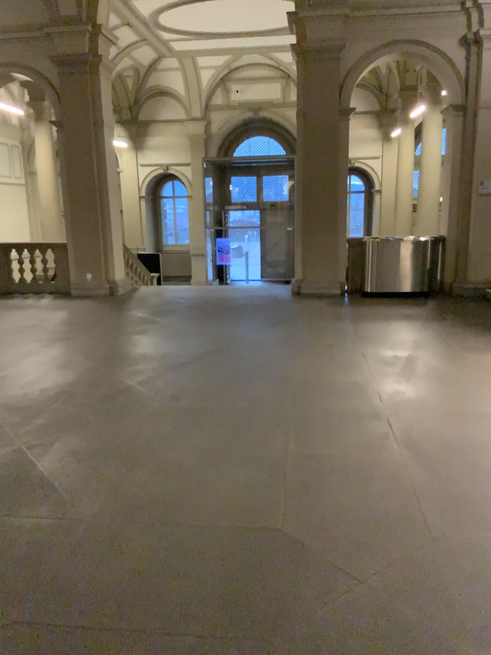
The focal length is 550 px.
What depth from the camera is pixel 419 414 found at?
416 centimetres

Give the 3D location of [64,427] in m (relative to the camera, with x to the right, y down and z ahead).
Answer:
(-1.33, 0.79, 4.02)

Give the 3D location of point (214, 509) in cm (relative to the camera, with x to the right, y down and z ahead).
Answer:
(-16, 100, 290)

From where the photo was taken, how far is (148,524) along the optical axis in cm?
277

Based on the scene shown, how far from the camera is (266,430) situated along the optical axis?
394 cm

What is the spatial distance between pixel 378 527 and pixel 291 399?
1.92 m

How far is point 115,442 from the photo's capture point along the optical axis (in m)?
3.75

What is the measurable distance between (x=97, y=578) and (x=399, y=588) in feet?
4.22

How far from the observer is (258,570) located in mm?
2398

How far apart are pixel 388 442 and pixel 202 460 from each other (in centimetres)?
126

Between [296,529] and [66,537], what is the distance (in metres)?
1.13

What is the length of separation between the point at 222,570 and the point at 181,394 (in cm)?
241

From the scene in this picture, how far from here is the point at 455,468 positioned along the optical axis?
328 centimetres

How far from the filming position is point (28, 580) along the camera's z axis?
2.36 meters

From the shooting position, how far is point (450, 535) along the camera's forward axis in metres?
2.63

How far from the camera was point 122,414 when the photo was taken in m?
4.26

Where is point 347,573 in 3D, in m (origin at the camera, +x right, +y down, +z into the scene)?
(0.45, 1.10, 2.37)
